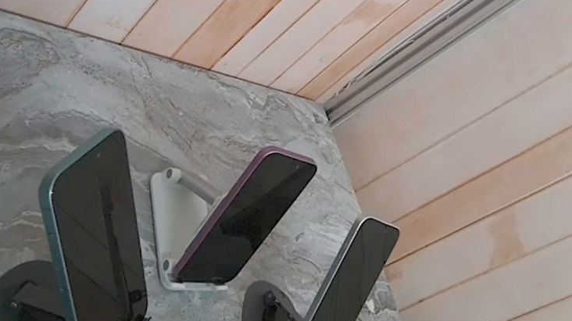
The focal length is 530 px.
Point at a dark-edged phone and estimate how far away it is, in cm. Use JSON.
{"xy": [266, 190], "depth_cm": 45.6}
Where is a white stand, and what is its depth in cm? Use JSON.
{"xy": [183, 203], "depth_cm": 52.5}
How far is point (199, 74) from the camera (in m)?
0.663
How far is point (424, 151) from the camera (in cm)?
85.1
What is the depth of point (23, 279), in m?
0.382
